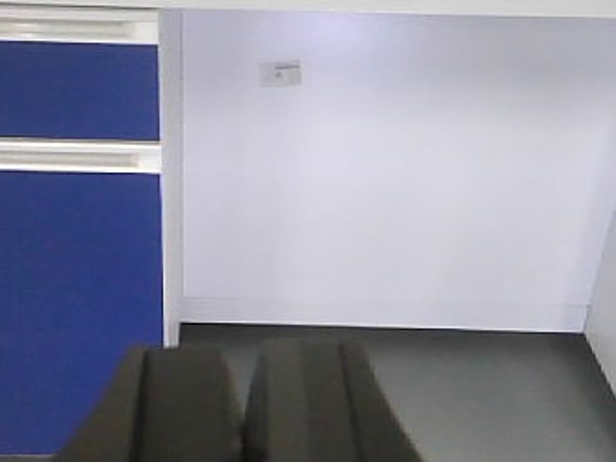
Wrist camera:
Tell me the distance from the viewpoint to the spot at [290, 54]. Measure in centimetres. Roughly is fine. 124
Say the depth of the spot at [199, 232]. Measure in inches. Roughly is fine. 54
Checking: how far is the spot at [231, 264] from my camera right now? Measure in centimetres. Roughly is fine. 142
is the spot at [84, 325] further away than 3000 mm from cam nope
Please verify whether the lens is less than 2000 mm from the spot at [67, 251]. yep
